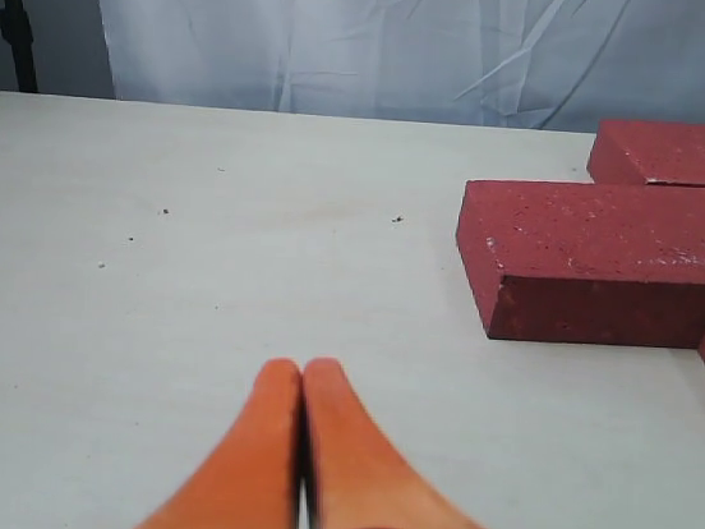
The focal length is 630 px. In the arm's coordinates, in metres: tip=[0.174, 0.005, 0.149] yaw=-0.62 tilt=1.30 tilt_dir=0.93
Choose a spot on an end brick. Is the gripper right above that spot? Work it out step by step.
End brick: at (589, 258)
Spot straight below the gripper: below the image
Offset right in the image ~ 0.184 m
Offset up in the image ~ 0.220 m
Image right, in the arm's axes = (cos(yaw), sin(yaw)) = (cos(-0.62), sin(-0.62)) = (0.814, -0.581)
Image up, in the arm's axes = (-sin(yaw), cos(yaw)) = (0.581, 0.814)
Move = offset right * image right + offset up * image up = 0.184 * (0.814, -0.581) + 0.220 * (0.581, 0.814) = (0.278, 0.072) m
Goal = tip + move = (0.174, 0.005) + (0.278, 0.072) = (0.452, 0.077) m
Distance to move = sqrt(0.278**2 + 0.072**2) = 0.287 m
Lined up (within 0.02 m)? 0.287 >= 0.02, so no
